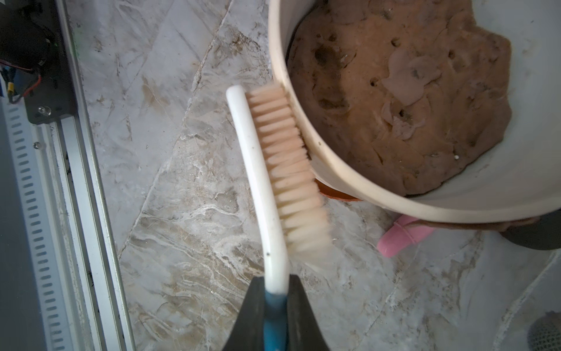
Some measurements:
Is it point x=404, y=338 or point x=289, y=204 that's closer to the camera?
=> point x=289, y=204
Which one is more distant from the lens: point x=319, y=62 or point x=428, y=325?
=> point x=428, y=325
how far is it point x=319, y=62 to point x=119, y=112
Use cm.
=> 30.0
the depth at point x=119, y=112 in cm?
=> 29.3
